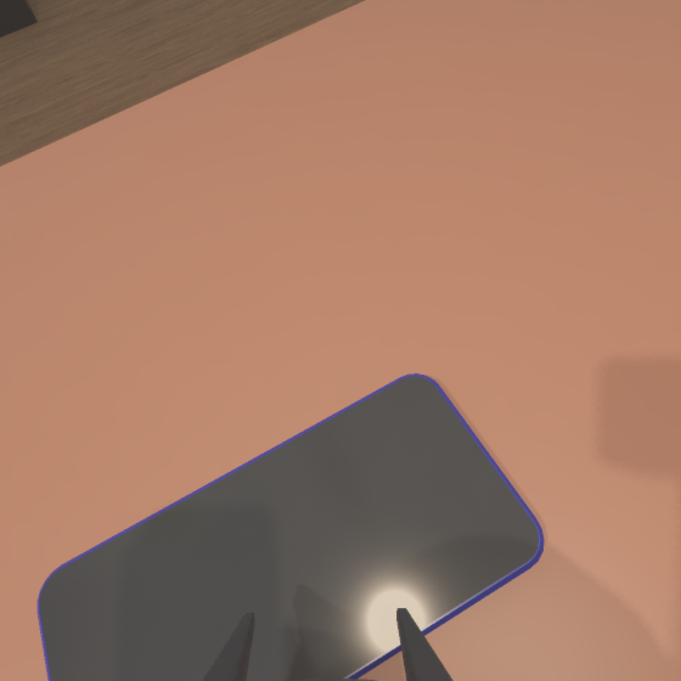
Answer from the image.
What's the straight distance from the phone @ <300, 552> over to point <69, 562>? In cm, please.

8.2

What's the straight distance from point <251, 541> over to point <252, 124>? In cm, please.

23.6

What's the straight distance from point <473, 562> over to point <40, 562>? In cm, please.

15.5

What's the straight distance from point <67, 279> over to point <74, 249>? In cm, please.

2.0

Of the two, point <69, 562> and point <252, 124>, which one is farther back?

point <252, 124>

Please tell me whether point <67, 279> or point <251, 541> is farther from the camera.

point <67, 279>

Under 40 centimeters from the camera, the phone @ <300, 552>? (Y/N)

Y

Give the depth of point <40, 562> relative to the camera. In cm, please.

18.4

